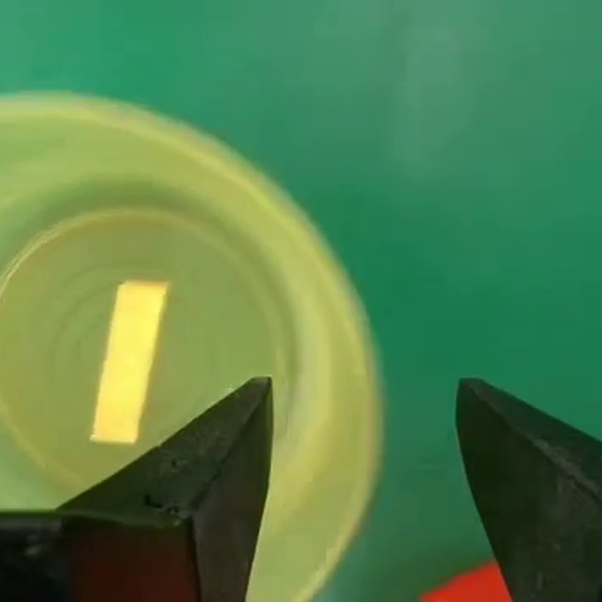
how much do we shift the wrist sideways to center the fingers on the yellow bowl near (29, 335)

left by 0.088 m

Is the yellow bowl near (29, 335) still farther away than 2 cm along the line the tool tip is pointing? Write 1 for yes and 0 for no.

1

